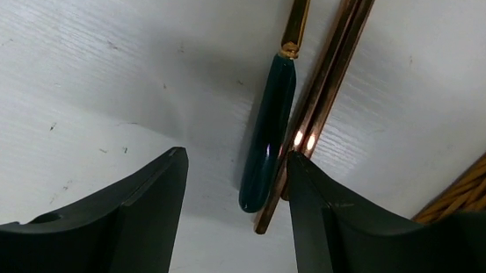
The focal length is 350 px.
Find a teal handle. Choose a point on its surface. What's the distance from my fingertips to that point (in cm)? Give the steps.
Where the fingertips would meet: pixel (233, 156), depth ≈ 14.9 cm
Teal handle: pixel (268, 137), depth ≈ 15.0 cm
Ahead = object depth − fingertip depth = 15.0 − 14.9 = 0.1 cm
Right of the fingertips ≈ 1.5 cm
Down from the fingertips ≈ -0.8 cm
Distance = √(ahead² + right² + down²) = √(0.1² + 1.5² + (-0.8)²) = 1.7 cm
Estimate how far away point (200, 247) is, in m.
0.196
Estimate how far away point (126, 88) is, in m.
0.141
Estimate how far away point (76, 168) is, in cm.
16.0
